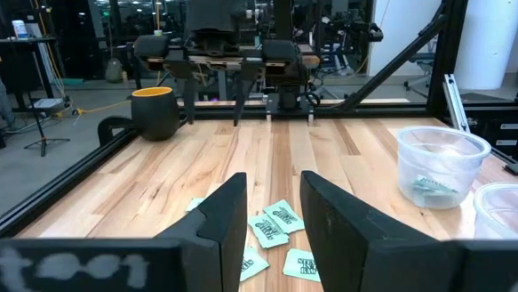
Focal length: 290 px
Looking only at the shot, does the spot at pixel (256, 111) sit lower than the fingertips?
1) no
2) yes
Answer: 1)
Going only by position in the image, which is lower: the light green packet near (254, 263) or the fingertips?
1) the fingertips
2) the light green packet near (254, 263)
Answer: 2)
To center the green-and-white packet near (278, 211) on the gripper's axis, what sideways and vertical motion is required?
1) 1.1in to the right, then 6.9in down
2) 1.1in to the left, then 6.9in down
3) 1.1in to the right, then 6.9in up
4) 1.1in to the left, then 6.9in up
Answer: 1)
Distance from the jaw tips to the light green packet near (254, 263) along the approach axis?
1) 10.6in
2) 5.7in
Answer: 2)
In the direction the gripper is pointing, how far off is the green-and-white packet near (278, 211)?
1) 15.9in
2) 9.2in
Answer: 2)
